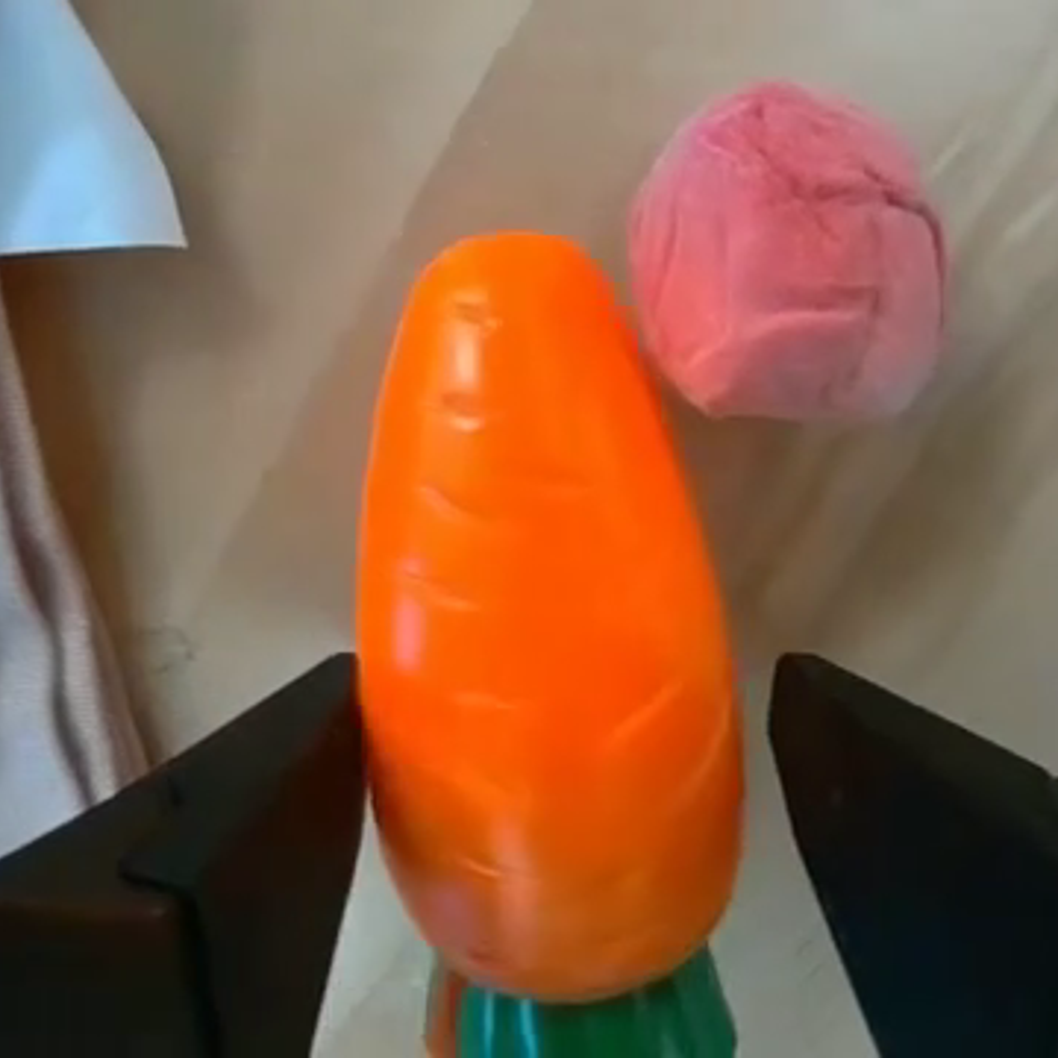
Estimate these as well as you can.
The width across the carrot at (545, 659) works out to 1.4 inches.
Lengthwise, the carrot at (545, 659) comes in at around 2.8 inches.
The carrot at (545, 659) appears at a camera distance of 3.3 inches.
